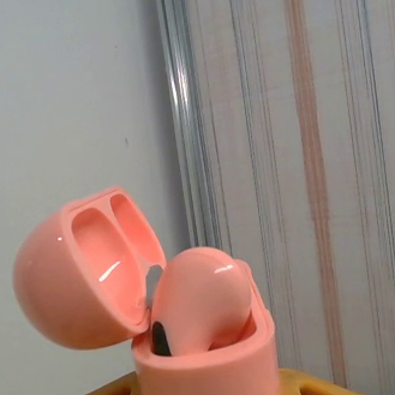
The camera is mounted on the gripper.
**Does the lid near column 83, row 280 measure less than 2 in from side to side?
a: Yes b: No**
a

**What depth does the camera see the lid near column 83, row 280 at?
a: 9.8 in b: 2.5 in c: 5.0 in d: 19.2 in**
b

